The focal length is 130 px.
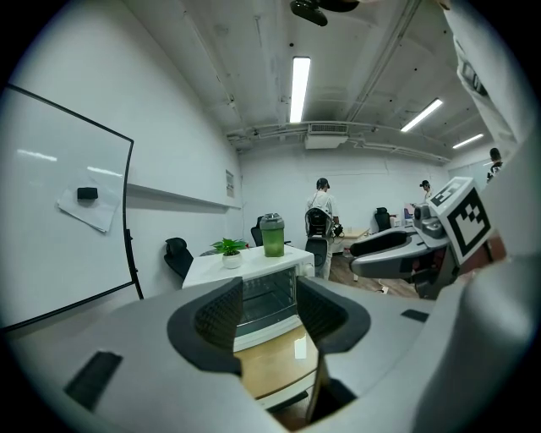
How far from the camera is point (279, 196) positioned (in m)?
3.365

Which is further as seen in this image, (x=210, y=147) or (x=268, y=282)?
(x=210, y=147)

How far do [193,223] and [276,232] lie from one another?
1.618 meters

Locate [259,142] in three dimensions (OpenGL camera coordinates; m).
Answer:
(-0.305, 2.116, -3.476)

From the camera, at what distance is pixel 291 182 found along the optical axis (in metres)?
3.339

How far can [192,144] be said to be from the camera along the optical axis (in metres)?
1.432

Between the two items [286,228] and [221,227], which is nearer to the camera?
[221,227]

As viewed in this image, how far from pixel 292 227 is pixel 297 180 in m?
1.256

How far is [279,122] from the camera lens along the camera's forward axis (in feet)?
8.157

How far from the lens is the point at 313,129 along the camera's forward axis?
2.517 m

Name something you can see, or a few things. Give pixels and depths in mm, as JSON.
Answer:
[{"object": "oven", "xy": [266, 292], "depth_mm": 583}]

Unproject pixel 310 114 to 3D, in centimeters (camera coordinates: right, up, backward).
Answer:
(98.2, 236.7, -249.9)

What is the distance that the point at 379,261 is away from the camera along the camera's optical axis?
0.116 metres

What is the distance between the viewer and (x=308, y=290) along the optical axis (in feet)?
0.287

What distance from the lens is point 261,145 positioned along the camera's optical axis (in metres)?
3.467

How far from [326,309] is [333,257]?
3486mm

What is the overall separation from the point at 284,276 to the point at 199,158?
1881 mm
